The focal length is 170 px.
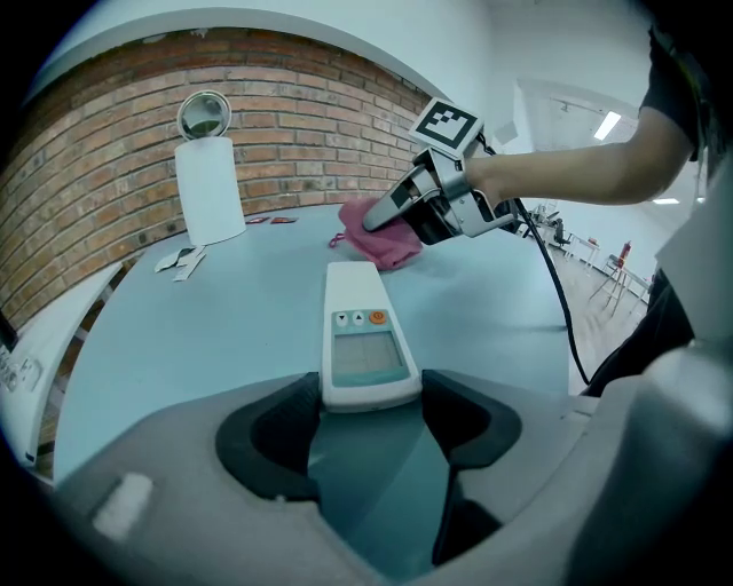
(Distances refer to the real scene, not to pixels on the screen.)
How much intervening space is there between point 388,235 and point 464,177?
112 mm

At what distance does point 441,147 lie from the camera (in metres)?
0.141

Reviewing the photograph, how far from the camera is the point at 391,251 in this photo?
0.222m

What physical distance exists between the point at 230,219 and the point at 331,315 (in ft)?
1.178

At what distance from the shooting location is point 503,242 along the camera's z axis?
1.346 feet

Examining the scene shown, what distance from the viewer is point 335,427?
7.8cm

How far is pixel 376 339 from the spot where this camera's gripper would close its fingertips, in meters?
0.018

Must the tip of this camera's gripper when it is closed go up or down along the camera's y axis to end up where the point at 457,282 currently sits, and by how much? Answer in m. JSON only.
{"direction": "up", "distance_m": 0.059}

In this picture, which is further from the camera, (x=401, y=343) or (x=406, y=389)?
(x=401, y=343)

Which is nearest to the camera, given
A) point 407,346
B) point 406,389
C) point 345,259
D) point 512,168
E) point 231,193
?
point 406,389

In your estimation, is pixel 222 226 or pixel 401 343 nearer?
pixel 401 343

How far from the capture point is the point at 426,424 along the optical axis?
0.080 meters

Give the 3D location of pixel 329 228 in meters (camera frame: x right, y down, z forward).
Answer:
(-0.089, -0.130, 0.369)

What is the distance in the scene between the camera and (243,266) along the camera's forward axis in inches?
8.38

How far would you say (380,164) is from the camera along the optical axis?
74.8 cm

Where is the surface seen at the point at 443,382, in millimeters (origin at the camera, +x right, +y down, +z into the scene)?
(34, 44, 69)

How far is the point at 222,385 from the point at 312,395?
0.246 feet

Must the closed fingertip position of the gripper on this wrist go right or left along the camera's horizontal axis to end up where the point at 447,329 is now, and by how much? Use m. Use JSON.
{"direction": "right", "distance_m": 0.059}

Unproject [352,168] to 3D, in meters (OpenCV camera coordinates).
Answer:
(-0.074, -0.518, 0.671)

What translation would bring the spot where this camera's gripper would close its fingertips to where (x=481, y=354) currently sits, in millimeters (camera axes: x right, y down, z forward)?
(80, 0, 6)

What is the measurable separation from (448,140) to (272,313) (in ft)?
0.799

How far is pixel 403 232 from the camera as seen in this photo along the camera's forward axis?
8.62 inches

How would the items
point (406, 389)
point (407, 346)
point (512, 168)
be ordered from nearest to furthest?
point (406, 389) → point (407, 346) → point (512, 168)

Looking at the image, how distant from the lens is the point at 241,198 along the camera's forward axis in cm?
45.9

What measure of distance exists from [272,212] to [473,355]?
671 mm

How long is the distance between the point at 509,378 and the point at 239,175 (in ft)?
2.437
